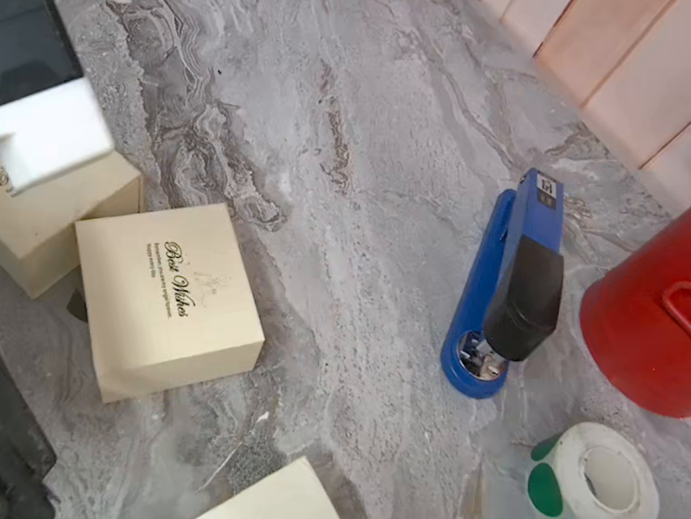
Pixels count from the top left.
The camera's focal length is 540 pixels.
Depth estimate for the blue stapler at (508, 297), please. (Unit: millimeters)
Roughly 287mm.

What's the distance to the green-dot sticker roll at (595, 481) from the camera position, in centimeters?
Roughly 28.5cm.

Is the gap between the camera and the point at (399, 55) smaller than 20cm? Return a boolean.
False

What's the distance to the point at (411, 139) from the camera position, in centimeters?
Roughly 42.5cm.

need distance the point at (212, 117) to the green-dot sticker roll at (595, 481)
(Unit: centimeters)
Roughly 30.5cm.

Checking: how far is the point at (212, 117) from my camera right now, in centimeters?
Roughly 37.5cm.

